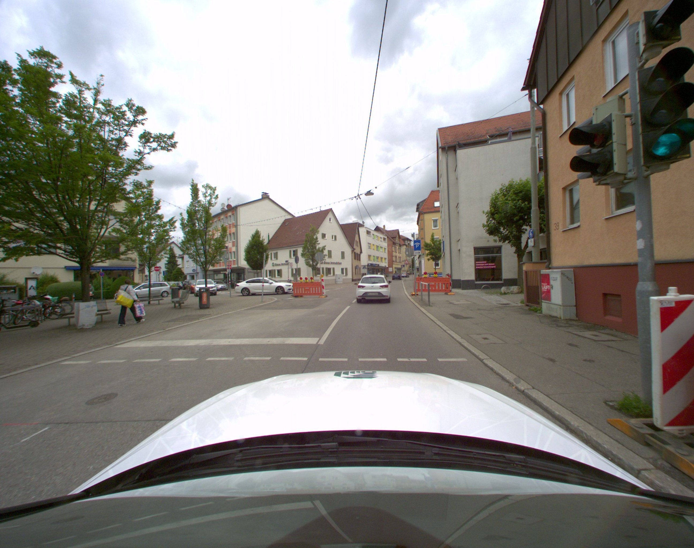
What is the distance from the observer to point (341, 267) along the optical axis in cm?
3929

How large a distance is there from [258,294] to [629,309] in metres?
22.0

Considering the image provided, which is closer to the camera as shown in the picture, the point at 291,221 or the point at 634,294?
the point at 634,294

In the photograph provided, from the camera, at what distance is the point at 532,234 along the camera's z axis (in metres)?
10.8

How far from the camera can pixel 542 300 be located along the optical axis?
8.44m

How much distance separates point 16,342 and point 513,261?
23088mm

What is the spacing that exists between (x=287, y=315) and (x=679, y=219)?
32.1 feet

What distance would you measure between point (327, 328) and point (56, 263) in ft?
110

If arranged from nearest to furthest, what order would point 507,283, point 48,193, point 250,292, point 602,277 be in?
point 602,277
point 48,193
point 507,283
point 250,292

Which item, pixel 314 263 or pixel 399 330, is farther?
pixel 314 263

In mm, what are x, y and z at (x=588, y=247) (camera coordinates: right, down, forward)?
(5975, -624, 6545)

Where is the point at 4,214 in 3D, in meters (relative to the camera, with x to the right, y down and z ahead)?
(-8.91, -1.46, 6.66)

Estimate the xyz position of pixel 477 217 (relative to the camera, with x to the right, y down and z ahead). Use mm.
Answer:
(9007, -3870, 18594)

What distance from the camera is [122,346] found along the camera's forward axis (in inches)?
233

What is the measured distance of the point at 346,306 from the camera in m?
11.8

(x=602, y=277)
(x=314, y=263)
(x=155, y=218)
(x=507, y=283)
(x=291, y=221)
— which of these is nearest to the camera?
(x=602, y=277)

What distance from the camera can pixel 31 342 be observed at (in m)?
6.73

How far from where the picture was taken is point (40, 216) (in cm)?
799

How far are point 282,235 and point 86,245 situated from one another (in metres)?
32.1

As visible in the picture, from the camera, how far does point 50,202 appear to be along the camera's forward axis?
6.99m

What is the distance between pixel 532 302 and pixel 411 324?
5623mm

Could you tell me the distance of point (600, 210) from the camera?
612 cm

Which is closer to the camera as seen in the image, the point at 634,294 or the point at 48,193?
the point at 634,294
